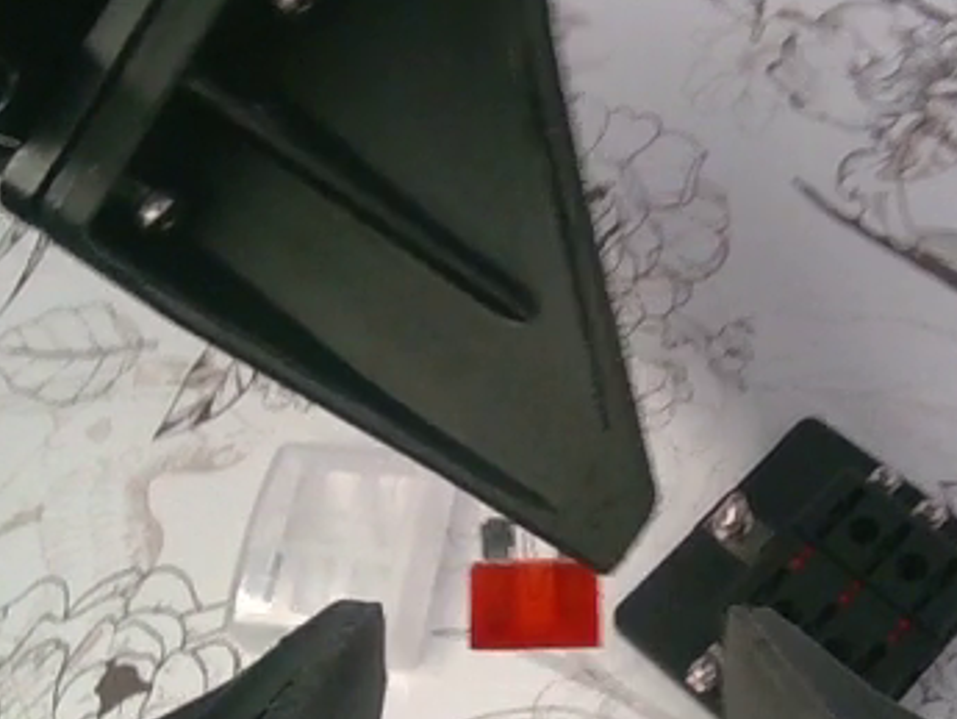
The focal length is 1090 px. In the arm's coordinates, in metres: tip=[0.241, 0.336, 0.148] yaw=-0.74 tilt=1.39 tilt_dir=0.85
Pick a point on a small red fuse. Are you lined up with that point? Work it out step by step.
Small red fuse: at (528, 606)
Spot straight below the gripper: (532, 643)
Error right in the image ≈ 0.000 m
Error up in the image ≈ 0.005 m
Image right, in the arm's axes = (cos(yaw), sin(yaw)) = (cos(-0.74), sin(-0.74)) = (0.738, -0.674)
Image up, in the arm's axes = (-sin(yaw), cos(yaw)) = (0.674, 0.738)
Move = error right · image right + error up · image up = 0.000 · (0.738, -0.674) + 0.005 · (0.674, 0.738) = (0.003, 0.004) m
Target = tip + move = (0.241, 0.336) + (0.003, 0.004) = (0.244, 0.340) m
Length of the move = √(0.003² + 0.004²) = 0.005 m
Lined up (within 0.02 m)? 0.005 < 0.02, so yes
